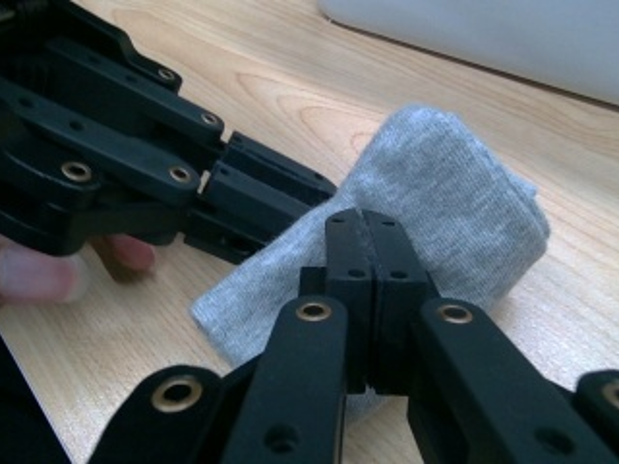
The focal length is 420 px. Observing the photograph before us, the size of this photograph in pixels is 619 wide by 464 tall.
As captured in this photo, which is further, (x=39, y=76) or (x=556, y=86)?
(x=556, y=86)

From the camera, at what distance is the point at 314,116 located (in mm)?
179

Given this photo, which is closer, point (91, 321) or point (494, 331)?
point (494, 331)

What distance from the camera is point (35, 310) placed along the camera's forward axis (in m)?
0.15

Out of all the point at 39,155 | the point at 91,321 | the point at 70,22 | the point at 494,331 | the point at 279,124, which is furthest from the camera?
the point at 279,124

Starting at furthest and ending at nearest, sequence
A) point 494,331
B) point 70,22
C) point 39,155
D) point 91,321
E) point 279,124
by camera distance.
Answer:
point 279,124 > point 91,321 > point 70,22 > point 39,155 > point 494,331

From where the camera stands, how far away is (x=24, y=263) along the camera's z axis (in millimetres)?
110

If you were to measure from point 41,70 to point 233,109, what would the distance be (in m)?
0.10

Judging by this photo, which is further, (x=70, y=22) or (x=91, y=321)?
(x=91, y=321)

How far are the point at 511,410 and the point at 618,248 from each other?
0.10 meters

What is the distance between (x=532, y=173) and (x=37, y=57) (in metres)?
0.15

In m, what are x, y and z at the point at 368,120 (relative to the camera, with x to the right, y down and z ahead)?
(0.024, -0.046, 0.172)

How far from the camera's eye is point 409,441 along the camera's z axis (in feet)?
0.33

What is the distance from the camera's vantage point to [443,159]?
3.46 inches

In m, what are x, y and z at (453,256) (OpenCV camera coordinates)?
(0.032, 0.005, 0.091)

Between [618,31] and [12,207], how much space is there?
7.01 inches

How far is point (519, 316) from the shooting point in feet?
0.38

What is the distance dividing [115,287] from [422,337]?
0.12 meters

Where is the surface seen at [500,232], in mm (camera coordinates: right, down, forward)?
(41, 0, 90)

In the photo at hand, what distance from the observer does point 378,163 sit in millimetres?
93

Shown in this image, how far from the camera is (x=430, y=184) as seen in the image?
90 millimetres

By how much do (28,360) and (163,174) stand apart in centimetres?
8.8

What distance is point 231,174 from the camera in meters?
0.10
